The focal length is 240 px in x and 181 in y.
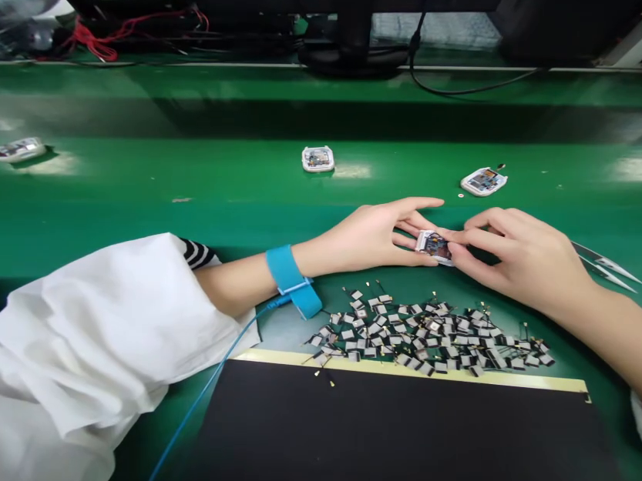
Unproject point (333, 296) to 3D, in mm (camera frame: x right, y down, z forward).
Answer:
(12, 64, 209)

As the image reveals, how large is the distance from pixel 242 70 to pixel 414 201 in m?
0.510

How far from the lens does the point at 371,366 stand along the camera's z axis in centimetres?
17.5

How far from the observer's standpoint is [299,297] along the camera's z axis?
0.189 metres

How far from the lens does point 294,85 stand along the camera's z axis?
474mm

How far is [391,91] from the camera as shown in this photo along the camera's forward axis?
1.470 feet

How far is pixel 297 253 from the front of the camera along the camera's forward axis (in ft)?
0.608

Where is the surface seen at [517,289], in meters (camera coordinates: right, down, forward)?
(0.144, 0.047, 0.160)

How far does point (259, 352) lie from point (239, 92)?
64.1 cm

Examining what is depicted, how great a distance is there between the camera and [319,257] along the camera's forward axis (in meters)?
0.183

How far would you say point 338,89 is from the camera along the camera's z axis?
0.465 meters

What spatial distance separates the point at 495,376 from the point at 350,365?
0.345 ft

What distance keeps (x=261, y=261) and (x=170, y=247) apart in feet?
0.181

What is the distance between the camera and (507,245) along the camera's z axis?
0.155m

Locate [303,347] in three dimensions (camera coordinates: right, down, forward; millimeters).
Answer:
(-12, 108, 188)

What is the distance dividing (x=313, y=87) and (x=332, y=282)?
1.703 feet

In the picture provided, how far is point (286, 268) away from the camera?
0.581 feet
